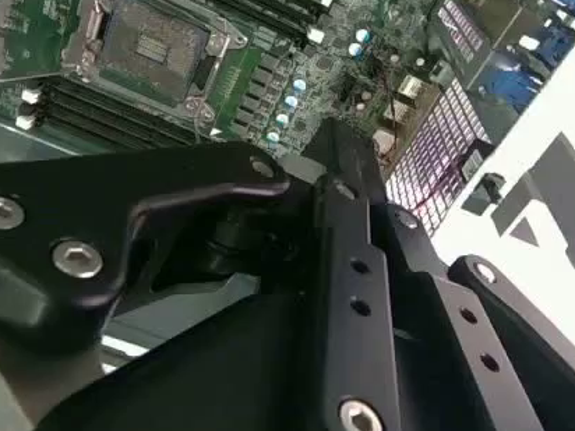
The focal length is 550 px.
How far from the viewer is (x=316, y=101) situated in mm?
358

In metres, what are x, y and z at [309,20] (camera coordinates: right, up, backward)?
(0.013, 0.115, -0.317)

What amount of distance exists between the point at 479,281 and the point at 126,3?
11.35 inches

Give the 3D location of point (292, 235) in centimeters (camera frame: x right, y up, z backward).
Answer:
(0.1, -0.4, -11.2)

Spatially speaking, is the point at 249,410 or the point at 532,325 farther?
the point at 532,325

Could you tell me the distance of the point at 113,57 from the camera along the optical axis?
345mm

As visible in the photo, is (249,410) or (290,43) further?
(290,43)

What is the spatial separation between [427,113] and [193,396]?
11.07 inches

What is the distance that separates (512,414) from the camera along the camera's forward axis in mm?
75

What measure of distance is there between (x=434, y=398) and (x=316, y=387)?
0.026 metres

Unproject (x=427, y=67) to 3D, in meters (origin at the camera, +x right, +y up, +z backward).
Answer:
(0.086, 0.091, -0.332)

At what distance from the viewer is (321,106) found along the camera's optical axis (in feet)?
1.179

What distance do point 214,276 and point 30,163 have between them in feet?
0.137

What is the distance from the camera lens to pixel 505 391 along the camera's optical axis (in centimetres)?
7.9

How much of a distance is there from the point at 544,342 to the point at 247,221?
0.060 meters

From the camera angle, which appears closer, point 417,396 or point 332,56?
point 417,396

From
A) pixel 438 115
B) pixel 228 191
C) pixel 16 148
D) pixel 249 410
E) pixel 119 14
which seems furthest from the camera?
pixel 16 148

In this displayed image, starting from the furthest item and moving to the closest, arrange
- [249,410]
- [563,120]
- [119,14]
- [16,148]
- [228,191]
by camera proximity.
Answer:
[16,148] > [119,14] > [563,120] > [228,191] > [249,410]

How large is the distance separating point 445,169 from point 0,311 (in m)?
0.216

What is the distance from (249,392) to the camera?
71 millimetres

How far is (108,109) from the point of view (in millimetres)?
368

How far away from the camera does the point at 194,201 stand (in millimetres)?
95

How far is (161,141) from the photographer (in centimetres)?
38.0
